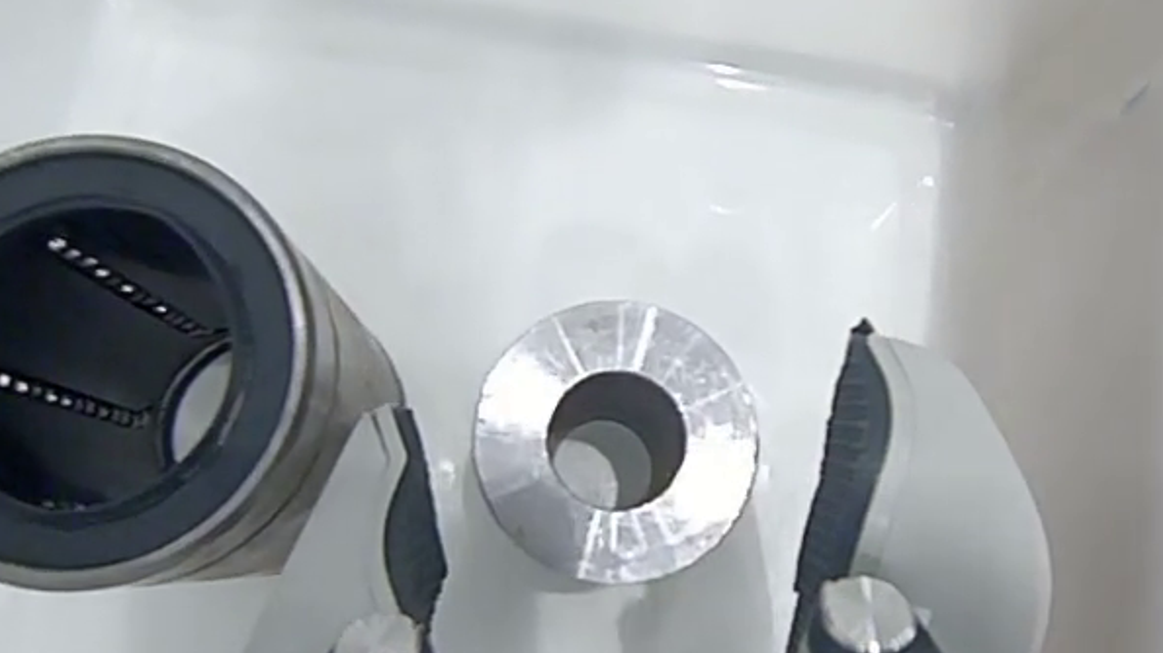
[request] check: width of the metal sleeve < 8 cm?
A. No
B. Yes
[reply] B.
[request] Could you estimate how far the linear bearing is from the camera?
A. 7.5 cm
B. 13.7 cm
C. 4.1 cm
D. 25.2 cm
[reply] B.
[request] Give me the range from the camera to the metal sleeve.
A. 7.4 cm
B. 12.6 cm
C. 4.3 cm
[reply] B.
